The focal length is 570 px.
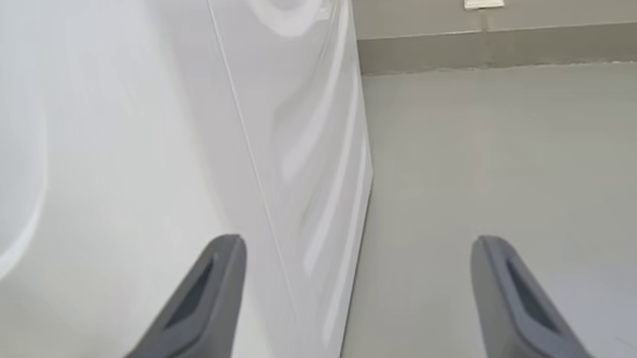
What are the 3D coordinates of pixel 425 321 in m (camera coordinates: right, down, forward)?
(0.111, 0.148, 0.591)

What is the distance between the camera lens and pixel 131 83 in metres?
0.25

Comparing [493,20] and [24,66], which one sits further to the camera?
[493,20]

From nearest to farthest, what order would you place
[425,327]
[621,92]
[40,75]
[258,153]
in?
1. [40,75]
2. [258,153]
3. [425,327]
4. [621,92]

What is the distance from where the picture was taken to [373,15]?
3.485 feet

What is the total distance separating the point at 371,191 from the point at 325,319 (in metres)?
0.31

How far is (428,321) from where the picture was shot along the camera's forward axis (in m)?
0.59

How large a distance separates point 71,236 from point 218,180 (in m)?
0.10

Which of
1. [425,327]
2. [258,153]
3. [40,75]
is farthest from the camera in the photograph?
[425,327]

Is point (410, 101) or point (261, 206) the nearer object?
point (261, 206)

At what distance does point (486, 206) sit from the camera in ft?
2.37

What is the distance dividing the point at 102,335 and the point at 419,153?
1.844ft

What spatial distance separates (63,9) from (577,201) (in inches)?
25.15

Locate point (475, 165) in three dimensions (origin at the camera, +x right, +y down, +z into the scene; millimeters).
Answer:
(222, -19, 795)

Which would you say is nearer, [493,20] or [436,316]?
[436,316]

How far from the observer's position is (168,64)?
0.25 metres

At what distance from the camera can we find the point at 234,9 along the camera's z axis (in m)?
0.31

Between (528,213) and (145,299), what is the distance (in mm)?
504

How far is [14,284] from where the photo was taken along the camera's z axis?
1.201 ft

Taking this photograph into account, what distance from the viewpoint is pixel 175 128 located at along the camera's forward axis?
264mm

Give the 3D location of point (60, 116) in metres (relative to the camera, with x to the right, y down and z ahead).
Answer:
(-0.123, -0.030, 0.273)

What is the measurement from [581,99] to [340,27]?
51.0 centimetres

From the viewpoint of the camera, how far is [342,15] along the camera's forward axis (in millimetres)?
589
